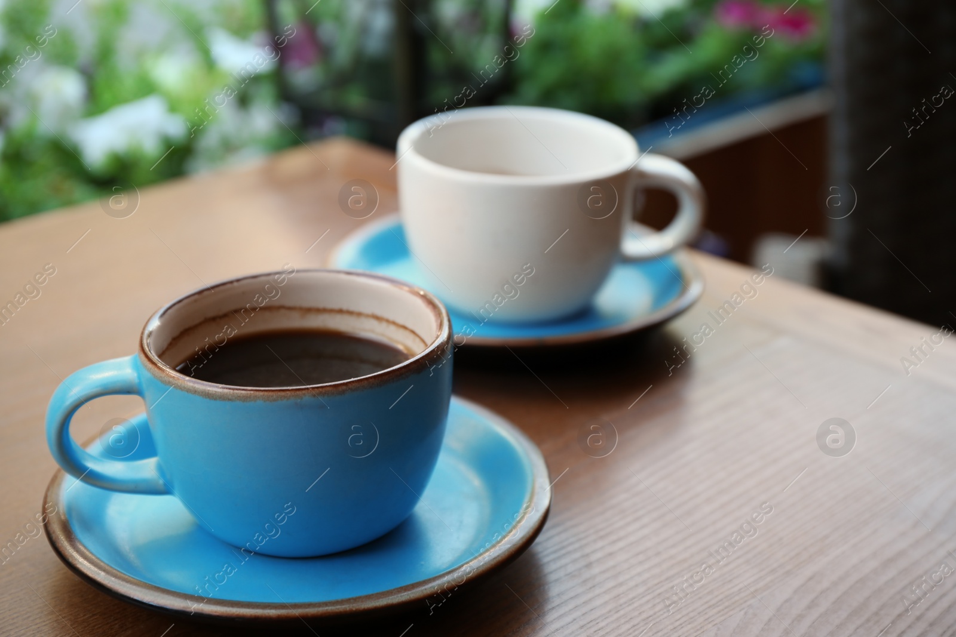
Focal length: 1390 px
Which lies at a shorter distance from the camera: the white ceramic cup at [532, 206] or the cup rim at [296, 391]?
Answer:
The cup rim
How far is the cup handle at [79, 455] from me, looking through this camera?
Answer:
39.5 cm
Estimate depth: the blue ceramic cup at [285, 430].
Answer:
36.9 cm
